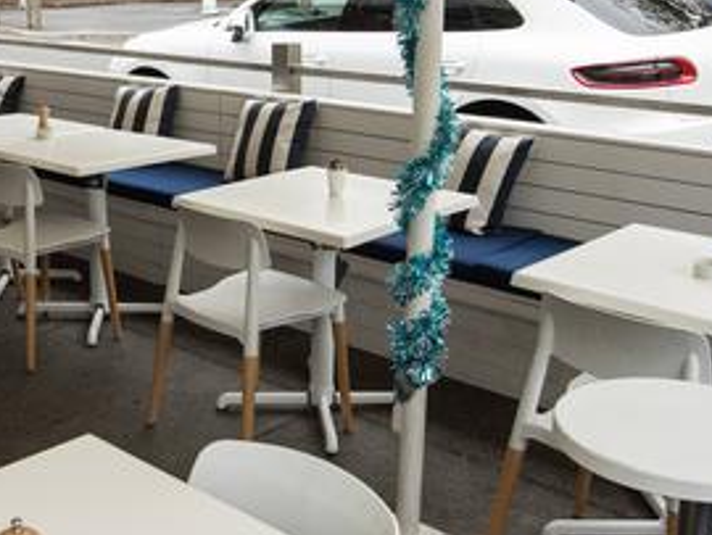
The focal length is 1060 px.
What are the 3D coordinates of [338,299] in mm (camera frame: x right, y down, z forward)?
(-63, 104, 3563)

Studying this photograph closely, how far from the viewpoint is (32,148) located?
14.6 ft

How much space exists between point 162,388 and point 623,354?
1.74m

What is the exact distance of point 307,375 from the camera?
4.15 metres

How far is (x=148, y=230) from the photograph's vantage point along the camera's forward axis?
17.3 feet

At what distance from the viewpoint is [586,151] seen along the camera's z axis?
408 centimetres

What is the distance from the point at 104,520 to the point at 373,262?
111 inches

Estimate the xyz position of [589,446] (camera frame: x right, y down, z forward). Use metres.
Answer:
(0.43, 0.34, 2.03)

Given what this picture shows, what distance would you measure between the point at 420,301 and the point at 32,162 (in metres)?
2.22

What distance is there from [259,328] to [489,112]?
8.54 ft

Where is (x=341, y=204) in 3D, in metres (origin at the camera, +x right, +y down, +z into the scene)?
(-0.05, -0.21, 3.49)

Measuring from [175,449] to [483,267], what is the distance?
1.25 m

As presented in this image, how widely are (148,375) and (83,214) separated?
1.81 m

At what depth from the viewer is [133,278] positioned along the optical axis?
17.8 ft

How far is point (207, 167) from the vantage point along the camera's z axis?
5.46 meters

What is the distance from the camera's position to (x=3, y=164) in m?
4.13

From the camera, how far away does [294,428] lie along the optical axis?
3.69 m

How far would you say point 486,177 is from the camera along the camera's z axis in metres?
4.17
